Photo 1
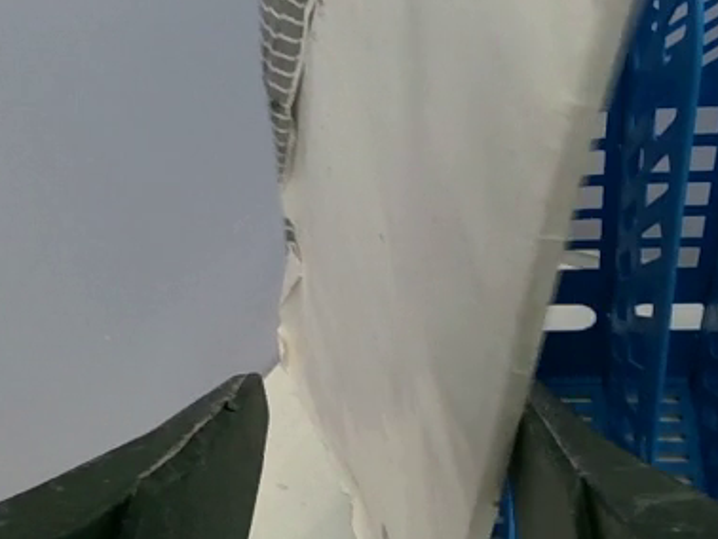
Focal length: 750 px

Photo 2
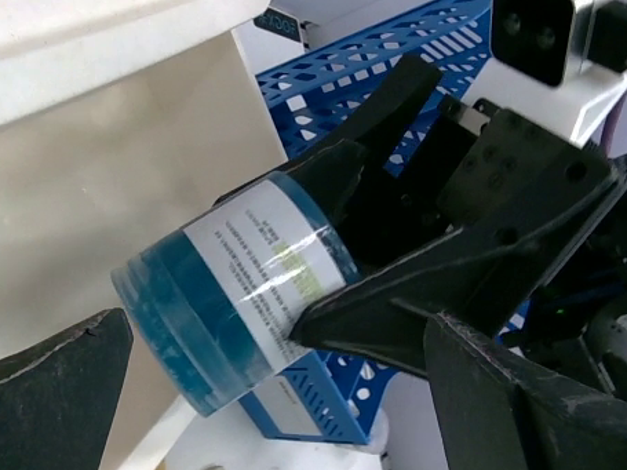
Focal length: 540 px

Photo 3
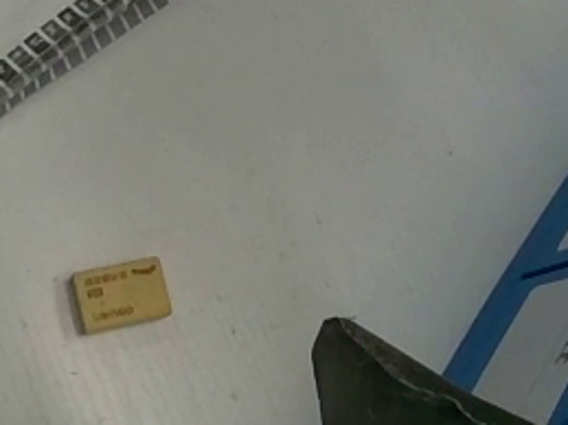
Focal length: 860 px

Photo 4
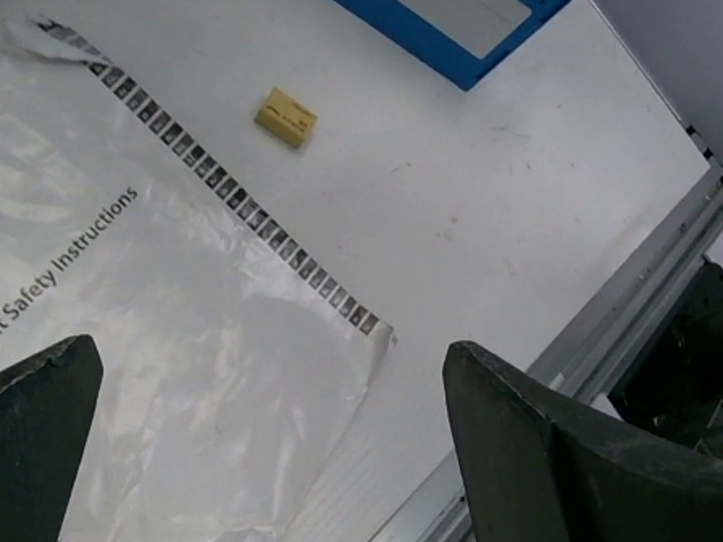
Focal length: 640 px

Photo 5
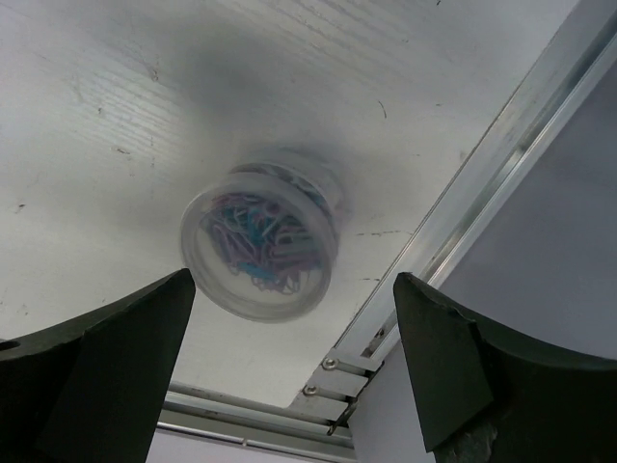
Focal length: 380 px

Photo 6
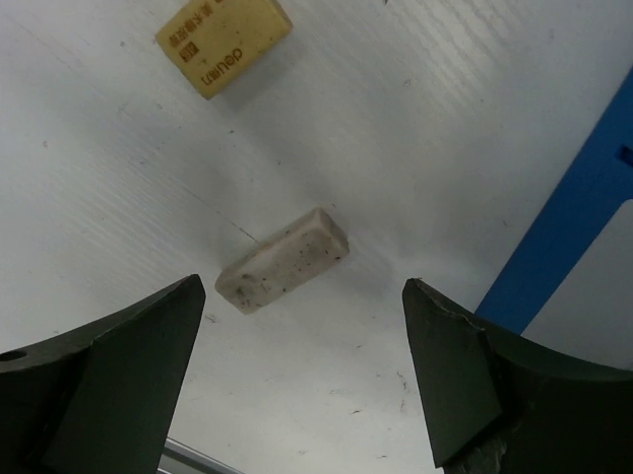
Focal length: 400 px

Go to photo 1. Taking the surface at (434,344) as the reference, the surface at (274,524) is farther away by 0.28 m.
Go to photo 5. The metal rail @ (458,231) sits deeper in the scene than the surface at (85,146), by 0.07 m.
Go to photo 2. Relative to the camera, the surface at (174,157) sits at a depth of 0.32 m.
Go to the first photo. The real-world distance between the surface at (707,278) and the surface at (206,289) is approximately 0.29 m.
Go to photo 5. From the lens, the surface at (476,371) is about 0.08 m away.
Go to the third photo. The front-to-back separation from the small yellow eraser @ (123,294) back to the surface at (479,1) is 0.10 m.
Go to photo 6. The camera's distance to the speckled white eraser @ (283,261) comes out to 0.15 m.
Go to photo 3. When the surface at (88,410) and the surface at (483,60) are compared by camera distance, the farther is the surface at (483,60).
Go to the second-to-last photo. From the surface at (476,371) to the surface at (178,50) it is 0.15 m.
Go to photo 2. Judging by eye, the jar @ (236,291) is 0.17 m from the camera.
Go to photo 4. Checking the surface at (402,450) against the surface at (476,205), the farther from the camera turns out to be the surface at (476,205).
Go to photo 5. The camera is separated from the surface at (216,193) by 0.17 m.
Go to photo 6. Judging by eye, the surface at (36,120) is 0.14 m from the camera.
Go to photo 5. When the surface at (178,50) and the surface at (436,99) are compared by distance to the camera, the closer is the surface at (178,50).
